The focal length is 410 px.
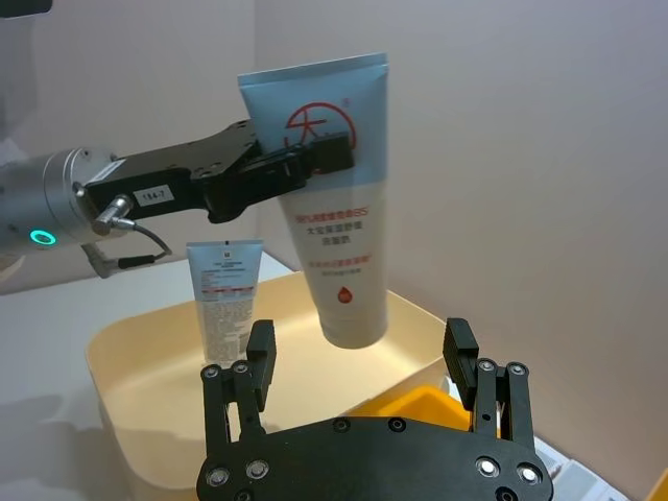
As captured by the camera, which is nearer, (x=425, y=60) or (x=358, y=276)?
(x=358, y=276)

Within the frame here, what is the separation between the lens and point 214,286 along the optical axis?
424mm

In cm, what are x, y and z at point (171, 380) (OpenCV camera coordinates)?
(-19.2, 15.2, 47.8)

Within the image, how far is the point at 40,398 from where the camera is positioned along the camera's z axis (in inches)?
17.75

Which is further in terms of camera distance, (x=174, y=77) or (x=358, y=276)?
(x=174, y=77)

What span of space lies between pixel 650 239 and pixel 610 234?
29 millimetres

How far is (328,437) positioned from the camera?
0.114 metres

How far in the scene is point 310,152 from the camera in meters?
0.204

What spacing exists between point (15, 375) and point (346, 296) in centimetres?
46.5

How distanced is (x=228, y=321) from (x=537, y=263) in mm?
322

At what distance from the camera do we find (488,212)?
17.12 inches

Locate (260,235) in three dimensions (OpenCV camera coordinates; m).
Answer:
(-0.161, -0.032, 0.877)

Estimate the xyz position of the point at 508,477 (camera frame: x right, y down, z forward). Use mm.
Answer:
(44, 57, 103)

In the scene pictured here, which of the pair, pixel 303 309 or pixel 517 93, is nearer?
pixel 517 93

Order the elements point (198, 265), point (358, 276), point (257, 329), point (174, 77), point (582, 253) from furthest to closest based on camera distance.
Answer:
point (174, 77) → point (198, 265) → point (582, 253) → point (358, 276) → point (257, 329)

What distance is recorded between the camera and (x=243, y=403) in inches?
5.45

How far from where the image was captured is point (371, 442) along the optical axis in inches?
4.43

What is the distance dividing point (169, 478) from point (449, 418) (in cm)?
25.7

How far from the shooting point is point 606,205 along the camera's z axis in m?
0.346

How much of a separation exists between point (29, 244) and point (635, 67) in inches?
17.21

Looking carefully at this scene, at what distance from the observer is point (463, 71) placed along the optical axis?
426mm

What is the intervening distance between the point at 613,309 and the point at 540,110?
0.624 feet

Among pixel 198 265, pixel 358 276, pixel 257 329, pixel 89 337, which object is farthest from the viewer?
pixel 89 337
